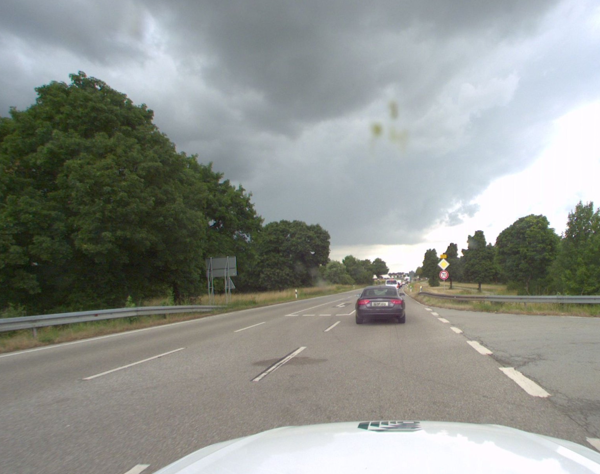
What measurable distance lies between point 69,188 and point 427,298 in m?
20.9

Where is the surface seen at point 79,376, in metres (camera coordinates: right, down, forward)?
(-3.54, 2.34, 7.09)

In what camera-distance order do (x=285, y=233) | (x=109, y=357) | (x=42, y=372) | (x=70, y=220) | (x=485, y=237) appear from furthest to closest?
(x=485, y=237)
(x=285, y=233)
(x=70, y=220)
(x=109, y=357)
(x=42, y=372)

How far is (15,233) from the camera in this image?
17.7 metres

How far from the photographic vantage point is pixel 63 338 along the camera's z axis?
1214 cm

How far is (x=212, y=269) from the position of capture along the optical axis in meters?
27.1

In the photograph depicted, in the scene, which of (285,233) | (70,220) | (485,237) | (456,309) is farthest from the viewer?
(485,237)

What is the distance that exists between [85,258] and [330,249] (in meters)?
37.8

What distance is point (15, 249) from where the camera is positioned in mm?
17219

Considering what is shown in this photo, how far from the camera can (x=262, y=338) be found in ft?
34.8

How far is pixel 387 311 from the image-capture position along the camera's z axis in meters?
12.3

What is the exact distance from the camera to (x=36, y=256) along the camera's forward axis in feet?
69.9

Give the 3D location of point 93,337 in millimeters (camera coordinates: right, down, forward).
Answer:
(-5882, 3030, 12638)

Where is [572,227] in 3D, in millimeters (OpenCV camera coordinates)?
(25695, -1104, 31547)

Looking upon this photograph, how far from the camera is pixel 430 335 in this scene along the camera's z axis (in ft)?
32.0

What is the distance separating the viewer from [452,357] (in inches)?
268

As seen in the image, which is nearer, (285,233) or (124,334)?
(124,334)

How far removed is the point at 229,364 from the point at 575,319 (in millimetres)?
11795

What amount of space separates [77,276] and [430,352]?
18888mm

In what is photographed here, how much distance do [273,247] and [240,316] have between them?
3343 cm

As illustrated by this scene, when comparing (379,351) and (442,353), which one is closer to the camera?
(442,353)

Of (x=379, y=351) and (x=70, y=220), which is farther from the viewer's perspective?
(x=70, y=220)

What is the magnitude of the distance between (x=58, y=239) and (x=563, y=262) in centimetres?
3829
